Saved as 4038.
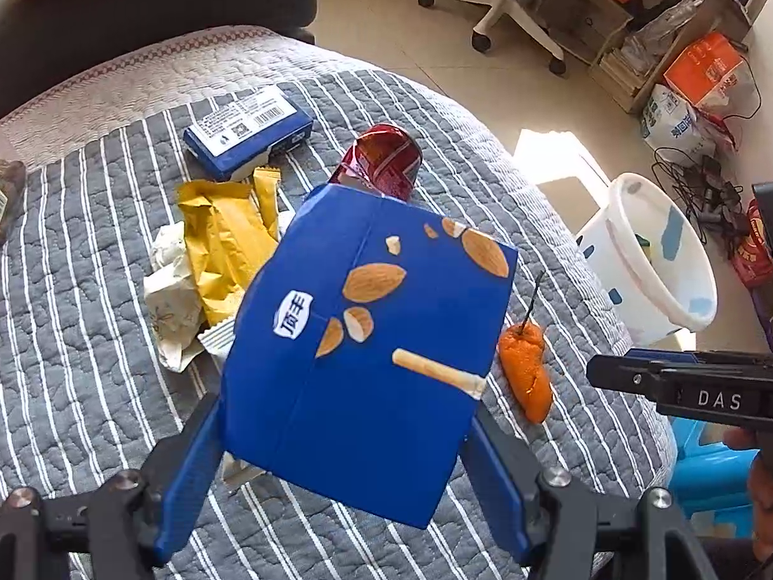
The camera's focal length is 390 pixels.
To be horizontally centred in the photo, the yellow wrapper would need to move right.
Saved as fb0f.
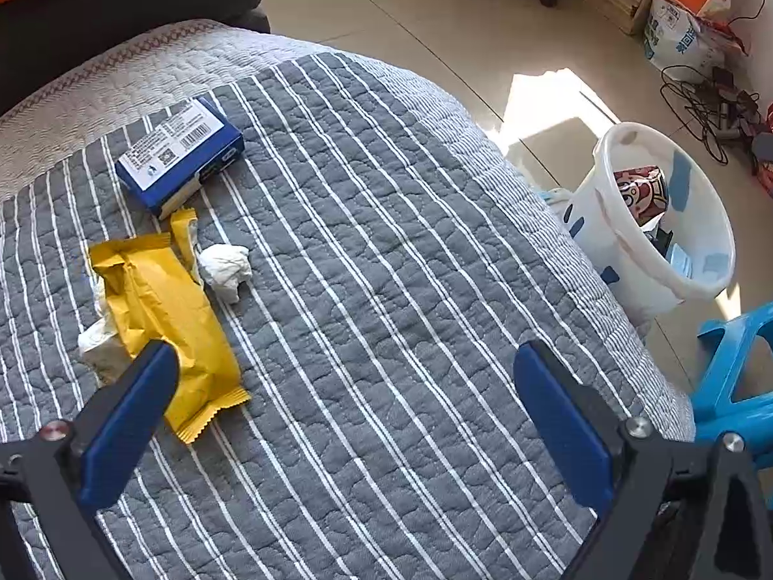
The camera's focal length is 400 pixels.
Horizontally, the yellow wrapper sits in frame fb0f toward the left.
